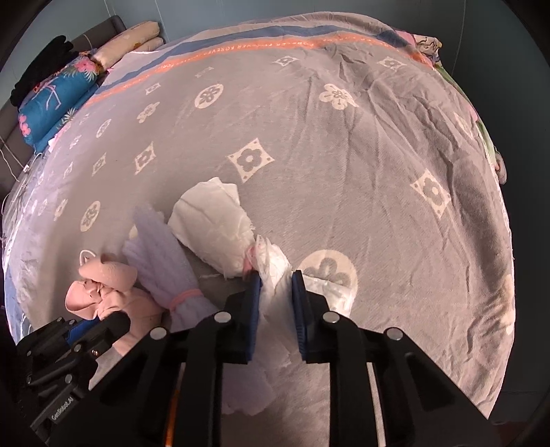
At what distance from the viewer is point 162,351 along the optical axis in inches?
2.14

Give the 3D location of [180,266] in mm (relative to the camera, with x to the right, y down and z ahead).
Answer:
(-58, 27, 118)

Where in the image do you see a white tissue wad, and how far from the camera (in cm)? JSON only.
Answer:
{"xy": [220, 220], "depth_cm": 13.3}

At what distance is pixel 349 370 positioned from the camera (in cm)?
5.0

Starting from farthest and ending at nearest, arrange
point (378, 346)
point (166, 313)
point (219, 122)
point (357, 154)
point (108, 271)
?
point (219, 122), point (357, 154), point (166, 313), point (108, 271), point (378, 346)

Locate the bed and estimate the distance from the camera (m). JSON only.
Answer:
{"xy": [344, 179], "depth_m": 0.157}

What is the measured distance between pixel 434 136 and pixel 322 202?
0.136 m

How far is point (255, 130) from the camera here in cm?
19.3

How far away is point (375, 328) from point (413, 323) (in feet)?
0.090

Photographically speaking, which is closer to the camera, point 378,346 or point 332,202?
point 378,346

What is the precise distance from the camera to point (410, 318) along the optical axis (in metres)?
0.104

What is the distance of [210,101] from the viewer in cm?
22.5

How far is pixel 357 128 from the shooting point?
17.3 cm

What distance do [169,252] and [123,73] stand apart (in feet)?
2.766

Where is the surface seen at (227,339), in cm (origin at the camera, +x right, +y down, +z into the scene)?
(-1.8, 4.4, 6.9)

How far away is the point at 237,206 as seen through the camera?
0.469 ft

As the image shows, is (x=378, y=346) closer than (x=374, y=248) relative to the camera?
Yes

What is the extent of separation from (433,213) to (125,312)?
9.39 inches

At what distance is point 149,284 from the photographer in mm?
119
